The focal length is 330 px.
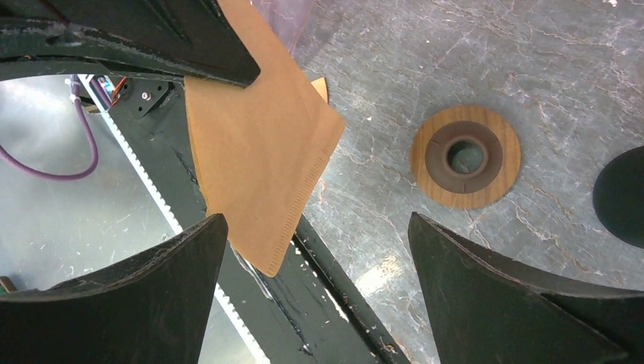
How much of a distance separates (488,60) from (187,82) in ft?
0.957

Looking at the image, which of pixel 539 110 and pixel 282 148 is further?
pixel 539 110

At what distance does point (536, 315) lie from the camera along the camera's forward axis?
6.2cm

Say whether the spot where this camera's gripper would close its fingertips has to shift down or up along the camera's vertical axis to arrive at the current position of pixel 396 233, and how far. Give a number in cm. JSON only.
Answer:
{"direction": "down", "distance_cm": 3.6}

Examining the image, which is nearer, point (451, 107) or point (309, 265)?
point (451, 107)

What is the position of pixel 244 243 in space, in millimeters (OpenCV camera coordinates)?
(-39, 31, 168)

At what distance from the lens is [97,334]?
64mm

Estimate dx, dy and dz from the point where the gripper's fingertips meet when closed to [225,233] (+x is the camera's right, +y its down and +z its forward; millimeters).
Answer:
(-41, 5, -3)

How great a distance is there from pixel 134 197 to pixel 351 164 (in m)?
0.300

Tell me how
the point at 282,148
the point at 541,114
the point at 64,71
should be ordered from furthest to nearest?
the point at 541,114
the point at 282,148
the point at 64,71

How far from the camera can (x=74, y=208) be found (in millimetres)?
474

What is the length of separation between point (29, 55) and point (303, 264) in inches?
12.35

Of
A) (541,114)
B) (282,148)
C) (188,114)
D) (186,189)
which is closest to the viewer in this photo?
(188,114)

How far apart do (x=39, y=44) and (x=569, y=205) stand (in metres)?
0.378

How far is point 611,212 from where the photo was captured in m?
0.275

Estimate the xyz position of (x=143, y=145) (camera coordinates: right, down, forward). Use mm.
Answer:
(-236, -50, 434)

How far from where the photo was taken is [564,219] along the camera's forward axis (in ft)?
0.985

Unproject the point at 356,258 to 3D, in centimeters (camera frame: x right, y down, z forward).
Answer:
(3.9, 8.3, 35.7)

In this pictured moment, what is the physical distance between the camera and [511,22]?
31.0 cm

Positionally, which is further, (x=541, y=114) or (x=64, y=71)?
(x=541, y=114)

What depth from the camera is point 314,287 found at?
1.219ft

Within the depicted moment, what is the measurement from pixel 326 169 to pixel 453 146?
5.25 inches

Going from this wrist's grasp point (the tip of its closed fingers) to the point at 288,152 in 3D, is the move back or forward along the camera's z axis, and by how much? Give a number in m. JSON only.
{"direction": "forward", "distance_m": 0.038}

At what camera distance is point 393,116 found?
0.344 metres

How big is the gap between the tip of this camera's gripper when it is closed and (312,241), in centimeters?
23.8

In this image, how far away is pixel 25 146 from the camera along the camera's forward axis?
506 mm

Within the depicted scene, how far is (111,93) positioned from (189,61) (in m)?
0.406
